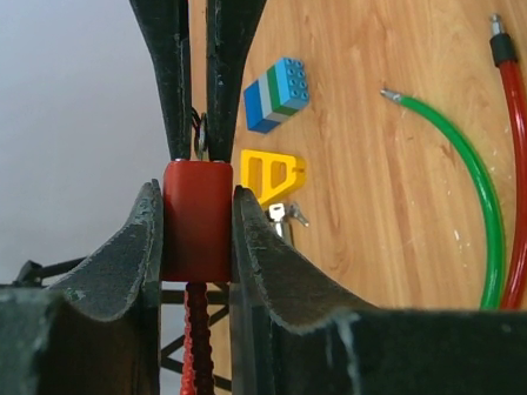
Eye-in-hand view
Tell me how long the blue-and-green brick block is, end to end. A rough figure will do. 103 mm.
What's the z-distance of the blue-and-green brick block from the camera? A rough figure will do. 662 mm.
